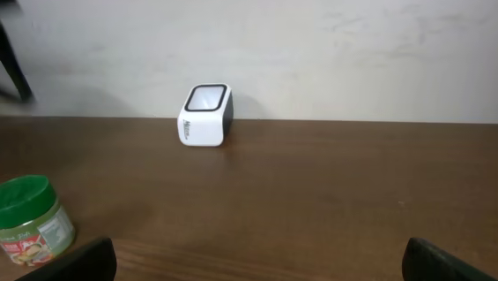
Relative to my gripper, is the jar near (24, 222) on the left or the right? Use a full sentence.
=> In the photo, the jar near (24, 222) is found to the left of the gripper.
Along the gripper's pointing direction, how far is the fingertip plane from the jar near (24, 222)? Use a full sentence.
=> Depth-wise, along the approach, the jar near (24, 222) lies in front of the fingers by 6.4 inches.
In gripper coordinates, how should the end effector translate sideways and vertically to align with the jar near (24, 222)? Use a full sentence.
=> The sideways and vertical offset from the gripper's axis to the jar near (24, 222) is 9.5 inches left and 4.8 inches down.
